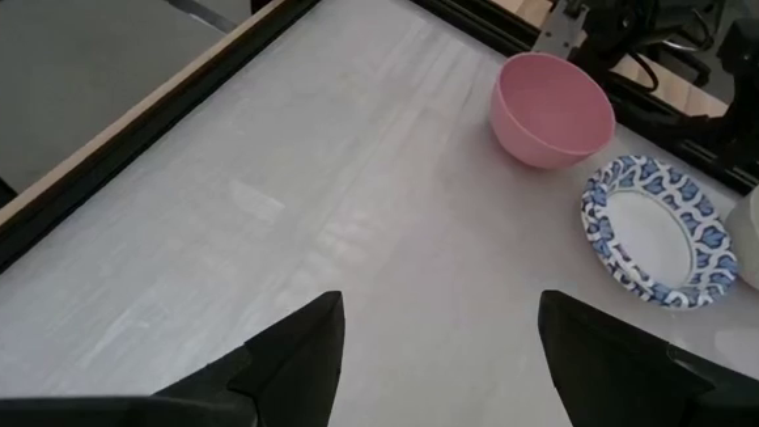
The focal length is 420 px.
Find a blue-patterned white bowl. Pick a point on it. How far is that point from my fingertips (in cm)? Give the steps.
Where the fingertips would meet: pixel (442, 312), depth ~ 11.0 cm
Blue-patterned white bowl: pixel (639, 174), depth ~ 51.3 cm
Forward = object depth - fingertip depth = 51.3 - 11.0 = 40.3 cm
Right of the fingertips ~ 27.8 cm
Down from the fingertips ~ -9.6 cm
Total distance = sqrt(forward**2 + right**2 + down**2) = sqrt(40.3**2 + 27.8**2 + (-9.6)**2) = 49.9 cm
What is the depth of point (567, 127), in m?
0.523
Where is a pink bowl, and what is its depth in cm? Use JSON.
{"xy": [551, 108], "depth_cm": 53.0}
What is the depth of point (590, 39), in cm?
55.7
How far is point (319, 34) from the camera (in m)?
0.525
